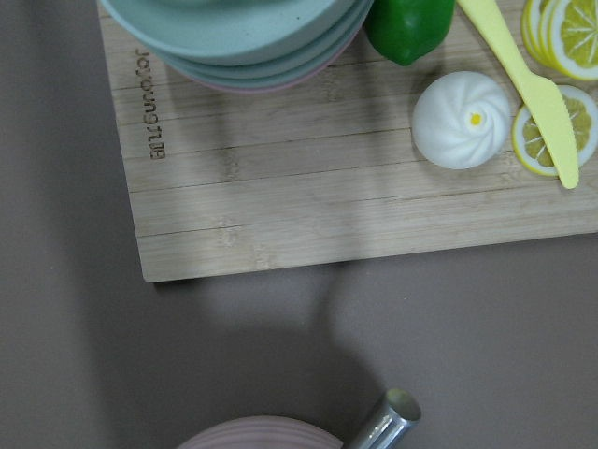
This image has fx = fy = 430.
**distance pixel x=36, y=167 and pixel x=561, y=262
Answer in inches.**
Just about 15.1 inches.

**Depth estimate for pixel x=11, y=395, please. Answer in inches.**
13.0 inches from the camera.

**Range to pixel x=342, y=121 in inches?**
The camera is 11.4 inches from pixel x=342, y=121.

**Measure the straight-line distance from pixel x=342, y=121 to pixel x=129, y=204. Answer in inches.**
Just about 6.3 inches.

